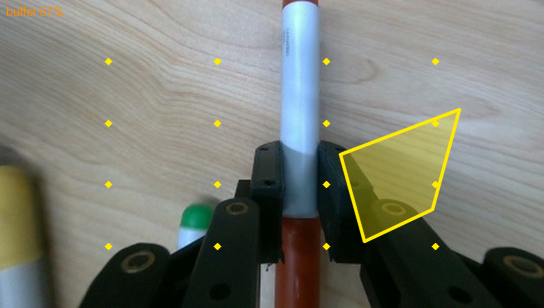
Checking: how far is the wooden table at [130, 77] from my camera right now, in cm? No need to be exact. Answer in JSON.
{"answer_cm": 15}

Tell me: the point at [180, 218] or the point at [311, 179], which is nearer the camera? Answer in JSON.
{"answer": "point at [311, 179]"}

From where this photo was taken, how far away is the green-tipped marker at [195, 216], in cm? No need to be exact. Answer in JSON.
{"answer_cm": 12}

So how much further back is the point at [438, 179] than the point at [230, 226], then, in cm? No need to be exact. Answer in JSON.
{"answer_cm": 5}

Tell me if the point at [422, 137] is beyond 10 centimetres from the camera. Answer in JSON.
{"answer": true}

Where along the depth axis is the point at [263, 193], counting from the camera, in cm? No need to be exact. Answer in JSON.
{"answer_cm": 8}

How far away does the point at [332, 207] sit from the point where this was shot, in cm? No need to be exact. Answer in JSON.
{"answer_cm": 8}

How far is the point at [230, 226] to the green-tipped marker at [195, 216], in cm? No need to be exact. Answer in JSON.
{"answer_cm": 6}

